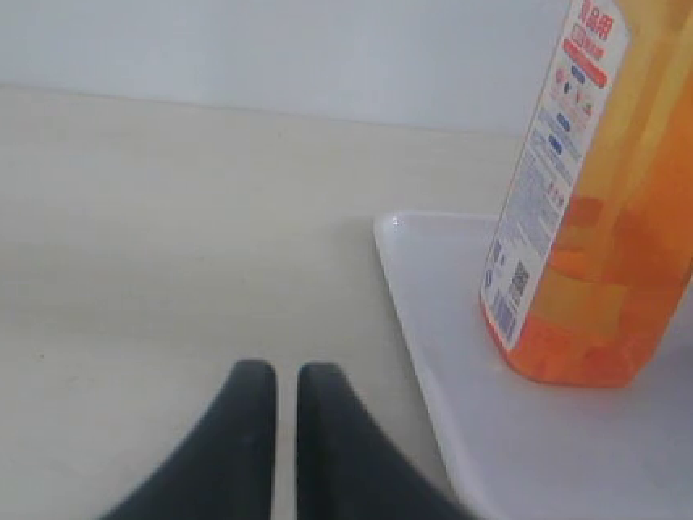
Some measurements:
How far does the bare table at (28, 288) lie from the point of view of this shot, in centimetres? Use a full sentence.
The distance from the camera to the bare table at (28, 288) is 42.3 cm.
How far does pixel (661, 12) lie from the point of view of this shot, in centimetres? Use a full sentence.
The distance from the camera to pixel (661, 12) is 32.4 cm.
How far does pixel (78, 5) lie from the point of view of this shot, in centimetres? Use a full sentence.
The distance from the camera to pixel (78, 5) is 60.7 cm.
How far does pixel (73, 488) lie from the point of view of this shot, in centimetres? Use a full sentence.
The distance from the camera to pixel (73, 488) is 32.1 cm.
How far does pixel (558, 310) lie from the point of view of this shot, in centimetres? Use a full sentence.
The distance from the camera to pixel (558, 310) is 39.5 cm.
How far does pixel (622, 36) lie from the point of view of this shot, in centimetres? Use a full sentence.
The distance from the camera to pixel (622, 36) is 33.6 cm.
